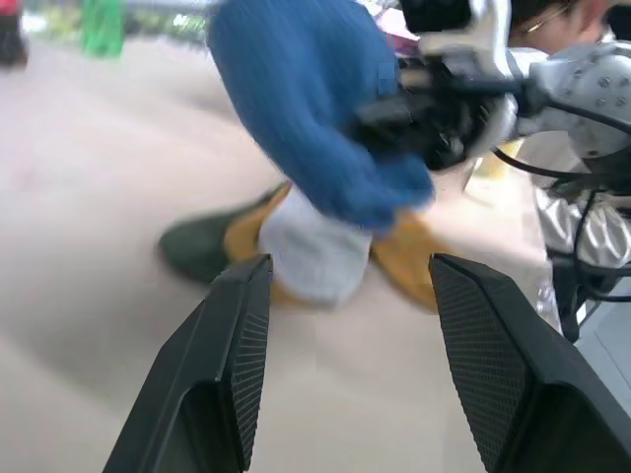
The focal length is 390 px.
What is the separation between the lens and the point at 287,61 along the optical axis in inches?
5.03

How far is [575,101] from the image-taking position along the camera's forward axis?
240mm

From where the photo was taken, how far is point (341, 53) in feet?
0.472

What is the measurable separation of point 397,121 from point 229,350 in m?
0.141

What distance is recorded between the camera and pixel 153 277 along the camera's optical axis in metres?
0.238

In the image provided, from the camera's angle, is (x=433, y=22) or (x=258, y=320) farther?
(x=433, y=22)

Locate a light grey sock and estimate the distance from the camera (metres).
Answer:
[314,254], 0.253 metres

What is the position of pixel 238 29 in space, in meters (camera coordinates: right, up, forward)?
(-0.025, 0.068, 0.124)

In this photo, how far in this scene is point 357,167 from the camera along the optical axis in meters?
0.135

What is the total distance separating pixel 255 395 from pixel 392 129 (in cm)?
13.3

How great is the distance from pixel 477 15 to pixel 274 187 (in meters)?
0.218

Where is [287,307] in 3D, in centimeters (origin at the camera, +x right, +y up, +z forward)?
(-1.8, -4.3, 24.2)

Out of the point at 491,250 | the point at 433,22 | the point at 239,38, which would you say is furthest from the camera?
the point at 491,250

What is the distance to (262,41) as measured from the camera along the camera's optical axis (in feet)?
0.409

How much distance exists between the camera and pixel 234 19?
12.4 centimetres

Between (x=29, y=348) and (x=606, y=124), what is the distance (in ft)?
1.119

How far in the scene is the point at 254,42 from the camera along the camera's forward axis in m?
0.124

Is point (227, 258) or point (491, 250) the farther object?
point (491, 250)
